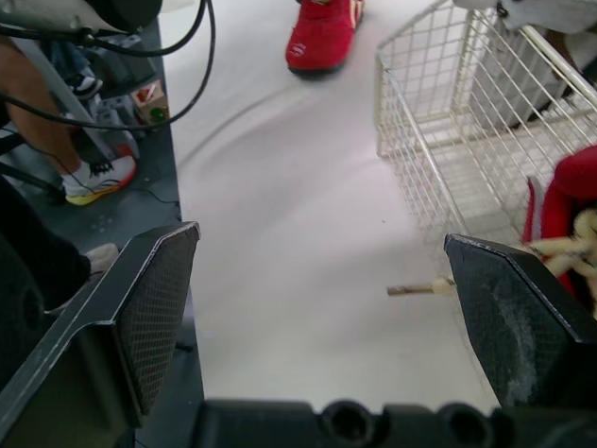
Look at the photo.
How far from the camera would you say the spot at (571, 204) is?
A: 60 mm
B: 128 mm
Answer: B
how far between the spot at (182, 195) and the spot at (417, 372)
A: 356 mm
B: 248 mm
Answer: B
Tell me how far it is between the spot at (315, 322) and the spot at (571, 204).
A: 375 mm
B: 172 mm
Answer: B
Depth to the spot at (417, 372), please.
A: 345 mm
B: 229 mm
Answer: B
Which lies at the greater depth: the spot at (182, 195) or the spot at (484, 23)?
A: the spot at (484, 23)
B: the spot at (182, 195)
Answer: B
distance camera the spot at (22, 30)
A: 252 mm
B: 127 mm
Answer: A
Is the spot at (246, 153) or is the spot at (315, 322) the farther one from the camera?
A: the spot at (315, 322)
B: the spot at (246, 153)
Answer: B
